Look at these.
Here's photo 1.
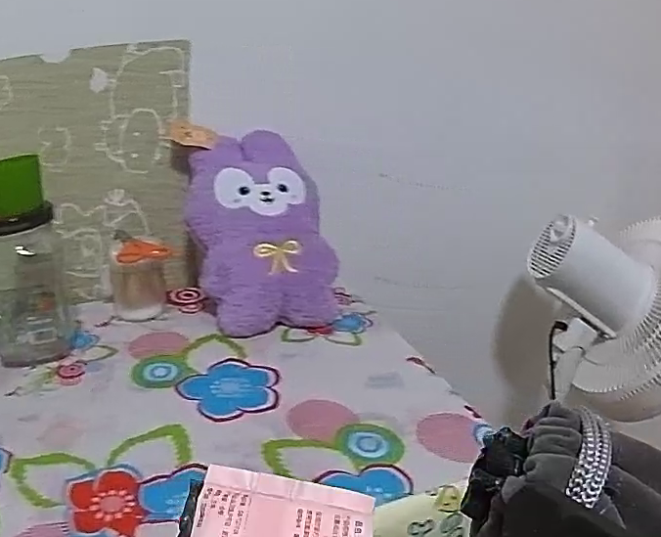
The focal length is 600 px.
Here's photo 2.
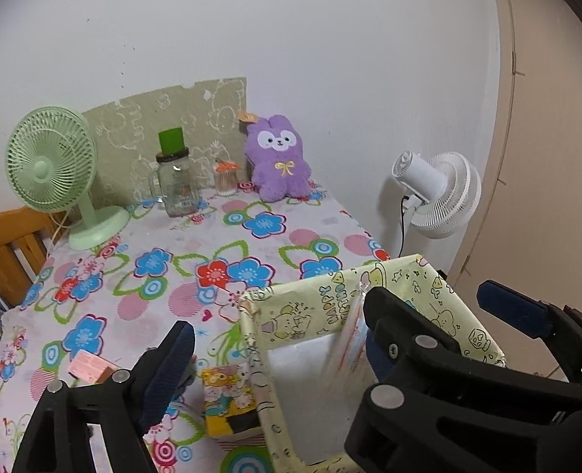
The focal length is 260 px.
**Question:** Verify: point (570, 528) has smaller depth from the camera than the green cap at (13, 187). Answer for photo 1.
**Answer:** Yes

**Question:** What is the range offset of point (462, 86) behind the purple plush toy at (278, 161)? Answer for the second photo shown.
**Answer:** 0.157 m

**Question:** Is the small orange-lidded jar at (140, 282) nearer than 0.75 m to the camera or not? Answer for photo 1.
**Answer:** Yes

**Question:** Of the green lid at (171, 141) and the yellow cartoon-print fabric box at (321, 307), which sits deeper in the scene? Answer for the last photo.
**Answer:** The green lid

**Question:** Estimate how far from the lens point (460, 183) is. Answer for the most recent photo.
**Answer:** 0.592 m

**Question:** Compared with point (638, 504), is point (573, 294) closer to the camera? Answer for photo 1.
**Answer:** No

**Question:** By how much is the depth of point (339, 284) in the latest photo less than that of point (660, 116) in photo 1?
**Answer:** 0.647 m

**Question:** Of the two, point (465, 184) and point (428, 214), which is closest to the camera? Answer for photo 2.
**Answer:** Point (465, 184)

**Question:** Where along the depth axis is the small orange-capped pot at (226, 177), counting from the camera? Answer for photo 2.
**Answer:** 0.572 m

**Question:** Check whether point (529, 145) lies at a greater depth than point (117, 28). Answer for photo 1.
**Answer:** Yes

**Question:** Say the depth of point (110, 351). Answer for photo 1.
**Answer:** 0.523 m

